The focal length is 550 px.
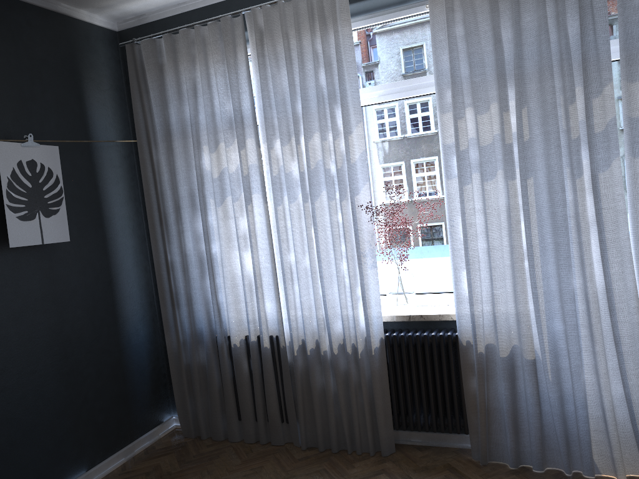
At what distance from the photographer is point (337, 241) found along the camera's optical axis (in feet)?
10.8

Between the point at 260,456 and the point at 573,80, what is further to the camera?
the point at 260,456

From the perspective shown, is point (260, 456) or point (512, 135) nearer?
point (512, 135)

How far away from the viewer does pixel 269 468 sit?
11.1 ft

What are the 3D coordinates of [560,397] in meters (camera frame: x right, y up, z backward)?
(1.27, -0.78, -2.91)

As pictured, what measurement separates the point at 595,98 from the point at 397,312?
1.58m

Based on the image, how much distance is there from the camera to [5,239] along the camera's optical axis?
305cm

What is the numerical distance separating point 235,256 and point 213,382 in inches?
35.5

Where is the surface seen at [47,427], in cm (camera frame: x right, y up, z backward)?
(-158, -104, -321)

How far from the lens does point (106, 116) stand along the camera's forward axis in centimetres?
381

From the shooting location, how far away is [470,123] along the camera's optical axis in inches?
116

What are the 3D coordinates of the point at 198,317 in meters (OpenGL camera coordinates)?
(-0.84, -0.48, -3.84)

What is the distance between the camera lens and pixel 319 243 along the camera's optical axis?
10.9 ft

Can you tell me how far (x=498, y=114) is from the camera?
9.49ft

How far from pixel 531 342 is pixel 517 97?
1.28m

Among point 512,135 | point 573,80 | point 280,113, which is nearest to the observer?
point 573,80

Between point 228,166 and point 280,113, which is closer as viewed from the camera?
point 280,113

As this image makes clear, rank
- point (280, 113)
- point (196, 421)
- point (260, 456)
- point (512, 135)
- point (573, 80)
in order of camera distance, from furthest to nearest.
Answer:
point (196, 421) → point (260, 456) → point (280, 113) → point (512, 135) → point (573, 80)

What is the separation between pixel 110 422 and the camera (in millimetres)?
3653

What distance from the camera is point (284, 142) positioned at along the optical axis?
3339 mm

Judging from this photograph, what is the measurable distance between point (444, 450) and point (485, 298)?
39.7 inches

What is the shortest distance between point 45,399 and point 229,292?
1.24 m

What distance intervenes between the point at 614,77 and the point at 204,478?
329 centimetres
